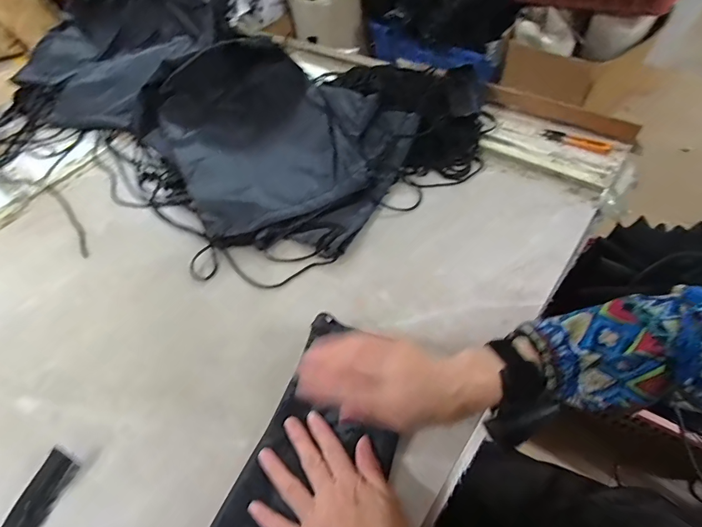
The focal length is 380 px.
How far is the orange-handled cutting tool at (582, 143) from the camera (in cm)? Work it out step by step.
Edge pixels: (542, 132), (612, 150)
Physical size across the line of sight ~ 11.6 cm
Size in pixels = sqrt((612 - 542)**2 + (150 - 132)**2) = 72 px
Depth = focal length * physical size / size in pixels = 380 * 11.6 / 72 = 61.2 cm
